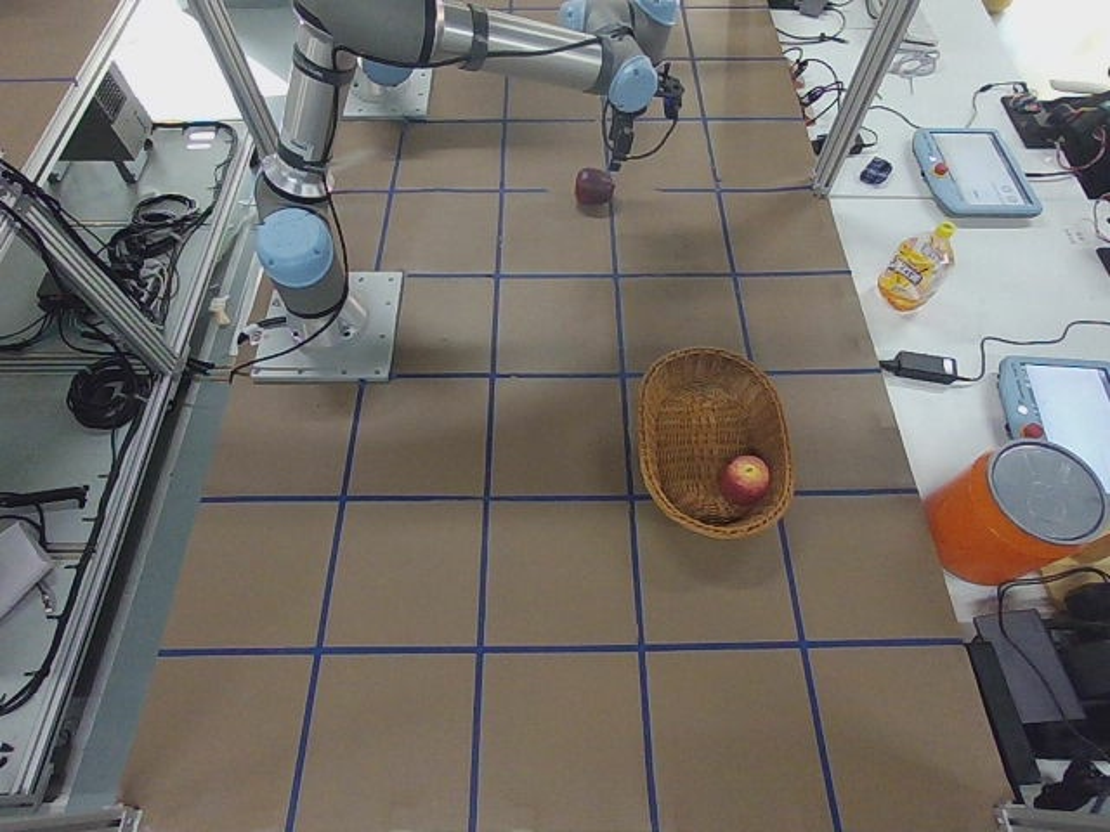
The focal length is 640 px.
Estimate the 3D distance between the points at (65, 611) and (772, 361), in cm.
181.3
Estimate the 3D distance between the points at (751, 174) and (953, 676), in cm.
106.5
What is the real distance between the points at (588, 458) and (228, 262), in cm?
187.4
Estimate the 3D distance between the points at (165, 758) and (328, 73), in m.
0.992
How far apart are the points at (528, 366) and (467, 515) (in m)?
0.306
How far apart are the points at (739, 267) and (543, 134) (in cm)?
58.4
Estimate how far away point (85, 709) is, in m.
1.648
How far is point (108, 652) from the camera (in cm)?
171.1
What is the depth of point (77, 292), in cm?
159.6
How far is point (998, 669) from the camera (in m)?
0.924
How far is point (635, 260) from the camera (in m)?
1.312
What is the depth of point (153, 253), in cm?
217.9
